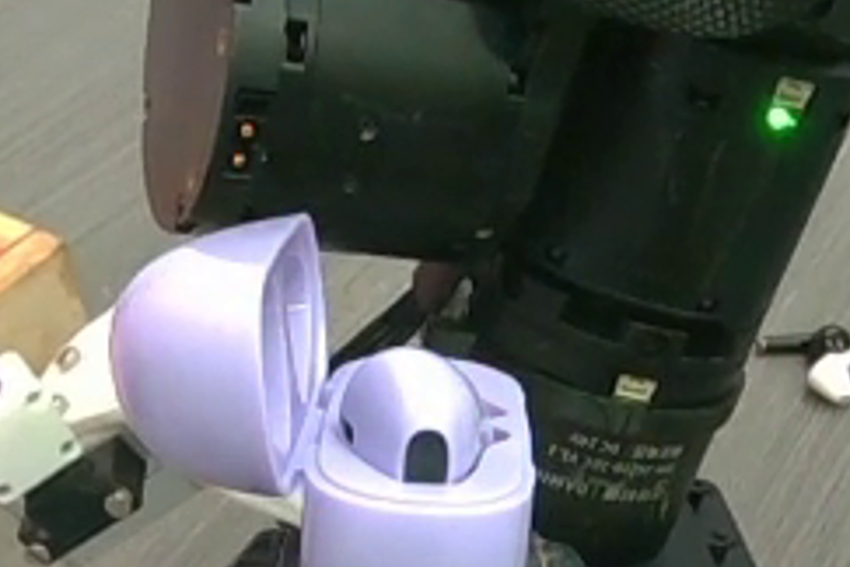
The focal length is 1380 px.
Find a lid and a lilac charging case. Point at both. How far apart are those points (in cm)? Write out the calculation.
Lid: at (218, 330), depth ≈ 11.7 cm
Lilac charging case: at (404, 453), depth ≈ 12.1 cm
Offset in the image plane ≈ 1.9 cm
Depth offset = 12.1 - 11.7 = 0.4 cm
Straight-line distance = sqrt(offset in the image plane^2 + depth offset^2) = sqrt(1.9^2 + 0.4^2) = 1.9 cm
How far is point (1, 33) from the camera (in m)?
0.715
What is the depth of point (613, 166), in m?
0.225
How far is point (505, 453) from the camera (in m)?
0.122
